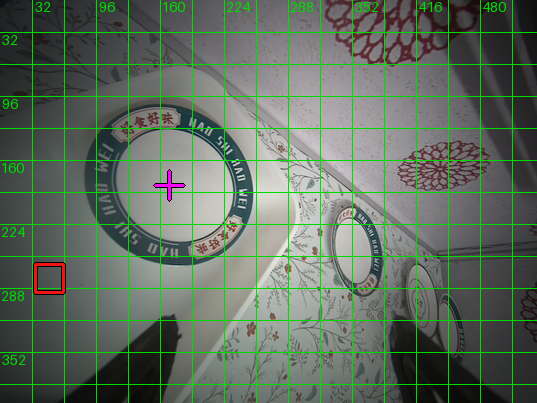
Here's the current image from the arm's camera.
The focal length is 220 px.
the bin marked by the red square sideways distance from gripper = 8.5 inches to the left
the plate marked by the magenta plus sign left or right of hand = left
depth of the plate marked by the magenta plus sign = 10.7 inches
